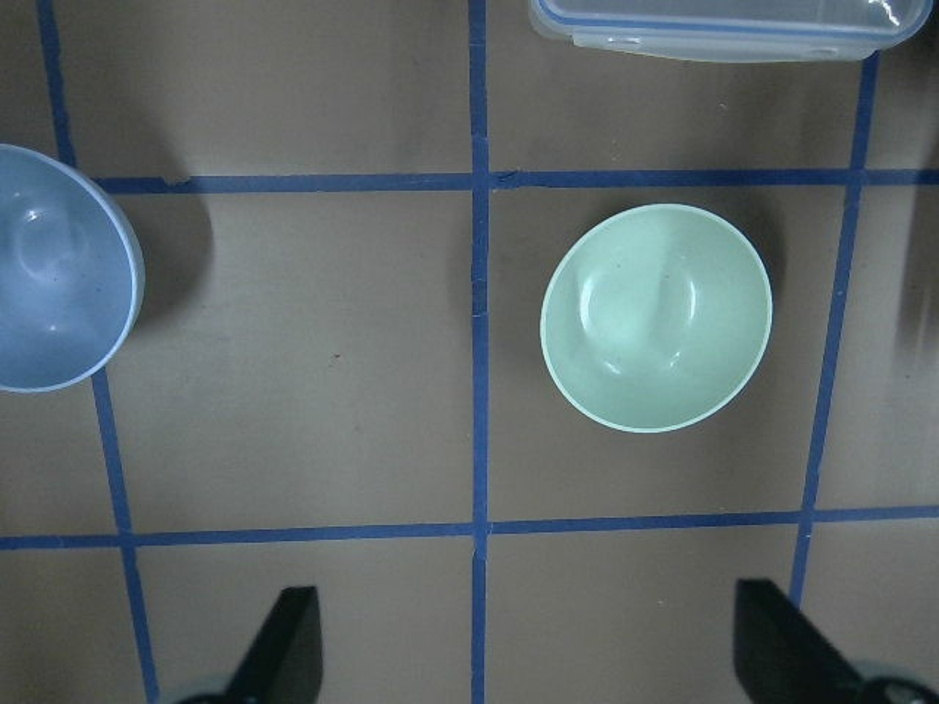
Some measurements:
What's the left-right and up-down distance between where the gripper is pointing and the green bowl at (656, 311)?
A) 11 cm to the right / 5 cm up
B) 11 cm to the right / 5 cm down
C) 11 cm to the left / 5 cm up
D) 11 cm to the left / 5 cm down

A) 11 cm to the right / 5 cm up

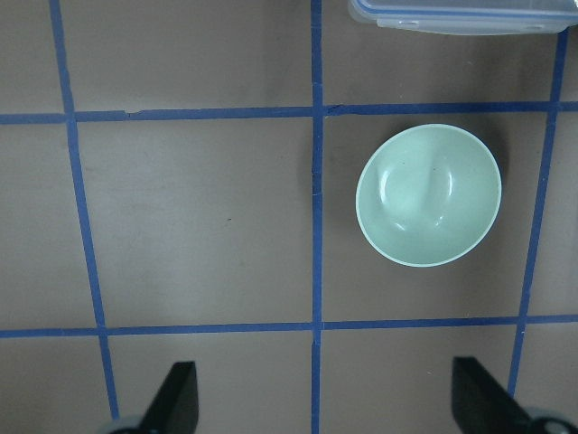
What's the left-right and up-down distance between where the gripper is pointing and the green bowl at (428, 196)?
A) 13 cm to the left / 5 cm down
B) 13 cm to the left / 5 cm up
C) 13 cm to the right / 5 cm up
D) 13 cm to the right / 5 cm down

C) 13 cm to the right / 5 cm up

